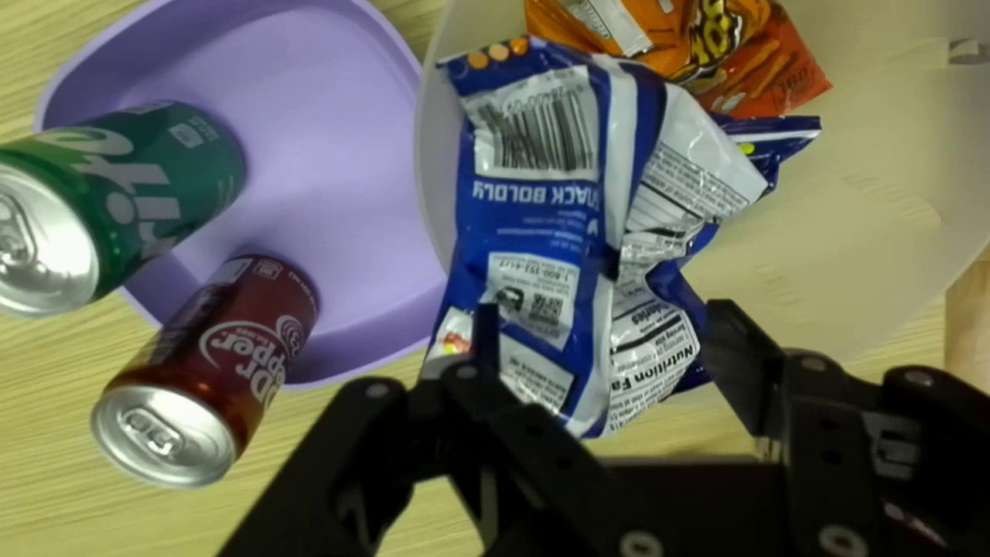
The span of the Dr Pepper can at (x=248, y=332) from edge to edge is 2 inches.
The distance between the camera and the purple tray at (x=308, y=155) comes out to 11 inches.
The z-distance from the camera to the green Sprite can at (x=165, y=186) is 8 inches.
